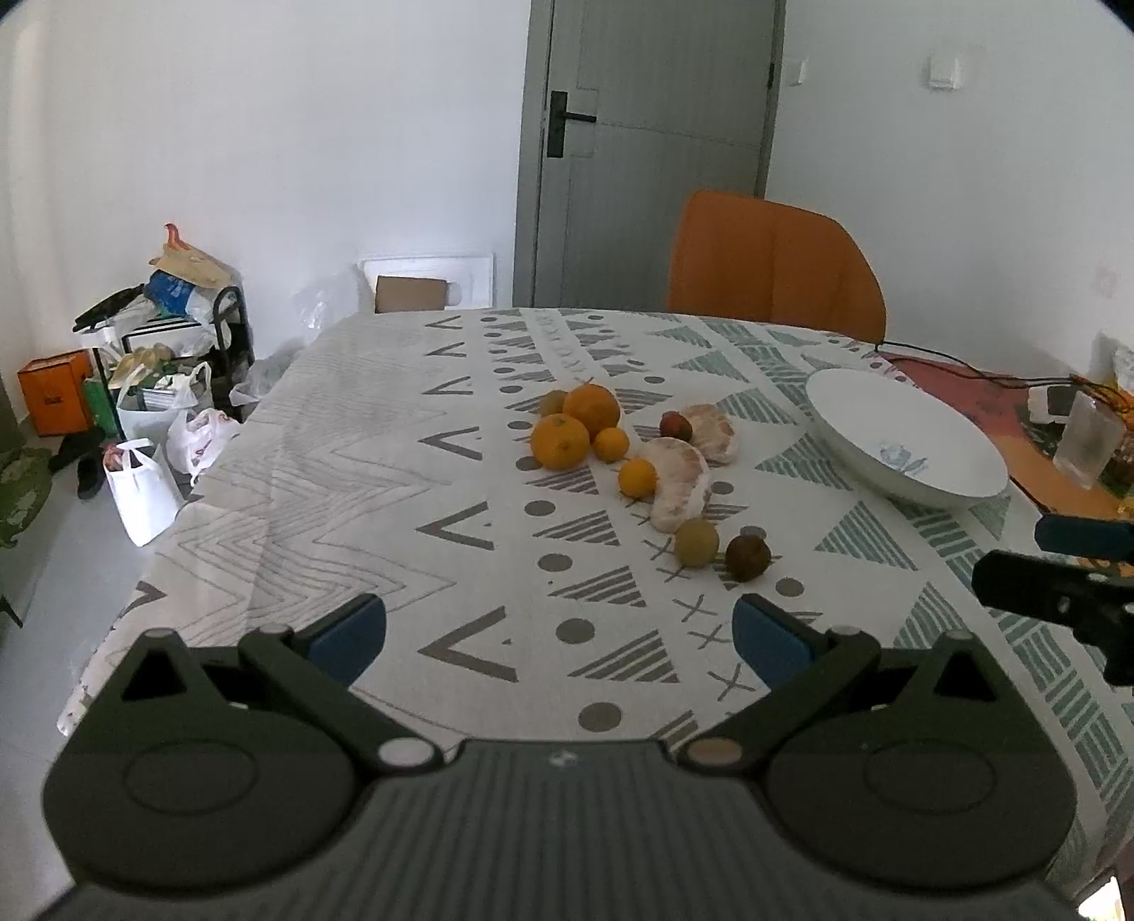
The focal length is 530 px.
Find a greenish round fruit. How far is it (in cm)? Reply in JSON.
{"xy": [697, 543], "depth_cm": 27.7}
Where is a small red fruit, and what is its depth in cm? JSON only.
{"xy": [675, 426], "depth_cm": 37.8}
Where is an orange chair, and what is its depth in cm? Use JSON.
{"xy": [773, 266], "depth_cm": 88.2}
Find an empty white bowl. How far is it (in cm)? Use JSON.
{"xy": [908, 443], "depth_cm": 41.4}
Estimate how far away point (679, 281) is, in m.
0.794
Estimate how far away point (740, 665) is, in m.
0.229
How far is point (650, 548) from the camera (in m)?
0.297
